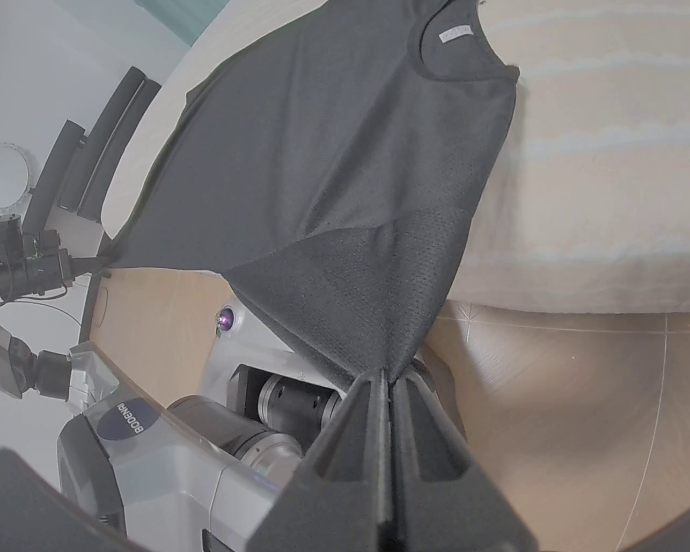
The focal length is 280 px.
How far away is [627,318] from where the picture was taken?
0.359 m

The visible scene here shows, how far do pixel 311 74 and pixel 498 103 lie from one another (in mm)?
241

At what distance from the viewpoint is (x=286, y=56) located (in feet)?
1.097

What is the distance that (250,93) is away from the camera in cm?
36.1

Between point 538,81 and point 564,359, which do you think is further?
point 564,359

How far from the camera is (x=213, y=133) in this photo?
1.279 ft

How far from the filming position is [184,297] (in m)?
1.152

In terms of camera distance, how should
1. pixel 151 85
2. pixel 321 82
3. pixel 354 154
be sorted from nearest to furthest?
pixel 354 154 < pixel 321 82 < pixel 151 85

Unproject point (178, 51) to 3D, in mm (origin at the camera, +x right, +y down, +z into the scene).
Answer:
(-1612, -1948, 1853)

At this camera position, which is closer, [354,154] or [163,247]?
[354,154]

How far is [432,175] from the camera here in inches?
6.75

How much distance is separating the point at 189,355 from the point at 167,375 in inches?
8.31

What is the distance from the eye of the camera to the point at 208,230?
1.069ft

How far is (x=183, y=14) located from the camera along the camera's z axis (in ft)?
5.079

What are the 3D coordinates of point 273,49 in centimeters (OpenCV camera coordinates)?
(-13.3, -36.8, 36.7)

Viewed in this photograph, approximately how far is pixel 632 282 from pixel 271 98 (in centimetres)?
43.3

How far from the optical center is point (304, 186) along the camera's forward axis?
0.250 m

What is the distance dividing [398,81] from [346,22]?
184mm

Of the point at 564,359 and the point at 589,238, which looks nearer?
the point at 589,238

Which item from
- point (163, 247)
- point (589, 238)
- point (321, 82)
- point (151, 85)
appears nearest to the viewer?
point (589, 238)

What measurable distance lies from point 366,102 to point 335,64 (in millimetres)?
108

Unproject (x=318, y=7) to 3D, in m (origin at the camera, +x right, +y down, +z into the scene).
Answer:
(-0.059, -0.438, 0.334)

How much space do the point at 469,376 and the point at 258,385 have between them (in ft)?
1.344
